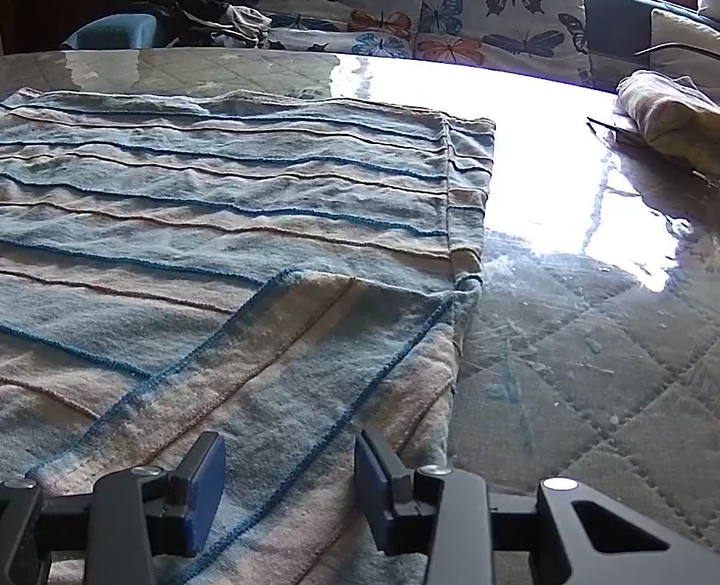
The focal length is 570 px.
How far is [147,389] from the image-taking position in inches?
7.06

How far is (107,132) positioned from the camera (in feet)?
1.276

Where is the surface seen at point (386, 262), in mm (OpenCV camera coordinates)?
(12, -14, 255)

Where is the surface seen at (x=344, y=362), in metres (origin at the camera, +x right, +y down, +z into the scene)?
(-0.005, 0.024, 0.198)

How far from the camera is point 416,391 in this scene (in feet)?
0.596

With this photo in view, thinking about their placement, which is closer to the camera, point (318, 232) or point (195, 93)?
point (318, 232)

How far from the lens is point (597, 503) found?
0.266ft

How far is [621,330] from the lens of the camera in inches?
9.37

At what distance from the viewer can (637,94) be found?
0.451 metres

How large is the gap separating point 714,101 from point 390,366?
1962 mm

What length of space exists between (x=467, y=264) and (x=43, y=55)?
652 millimetres

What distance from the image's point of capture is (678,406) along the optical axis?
203 millimetres

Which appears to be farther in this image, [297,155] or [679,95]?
[679,95]

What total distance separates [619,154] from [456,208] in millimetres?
210

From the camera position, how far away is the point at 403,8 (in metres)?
1.706

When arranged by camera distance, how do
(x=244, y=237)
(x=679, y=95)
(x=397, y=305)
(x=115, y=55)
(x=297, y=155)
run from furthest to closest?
(x=115, y=55) > (x=679, y=95) > (x=297, y=155) > (x=244, y=237) > (x=397, y=305)

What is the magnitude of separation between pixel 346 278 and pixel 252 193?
0.368ft
